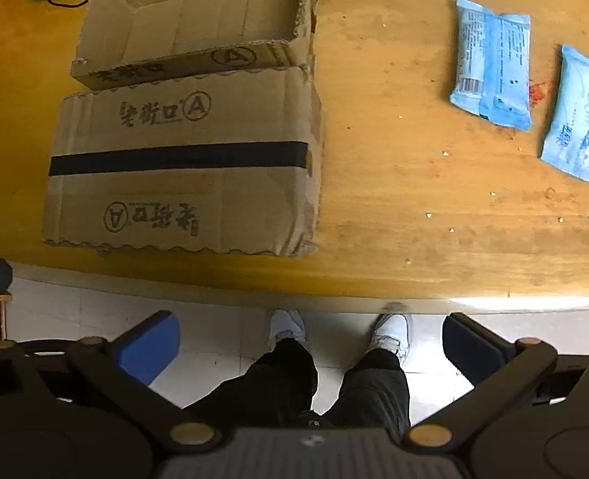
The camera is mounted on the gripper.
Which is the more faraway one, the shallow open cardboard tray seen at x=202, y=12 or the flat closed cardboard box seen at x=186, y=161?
The shallow open cardboard tray

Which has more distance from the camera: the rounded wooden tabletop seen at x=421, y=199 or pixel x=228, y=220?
The rounded wooden tabletop seen at x=421, y=199

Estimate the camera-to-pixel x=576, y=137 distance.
0.281 m

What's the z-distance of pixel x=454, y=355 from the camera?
0.120 m

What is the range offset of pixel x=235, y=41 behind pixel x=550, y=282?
0.072 m

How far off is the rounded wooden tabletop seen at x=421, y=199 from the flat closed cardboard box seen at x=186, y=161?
0.188 m

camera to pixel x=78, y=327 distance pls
1.220 m

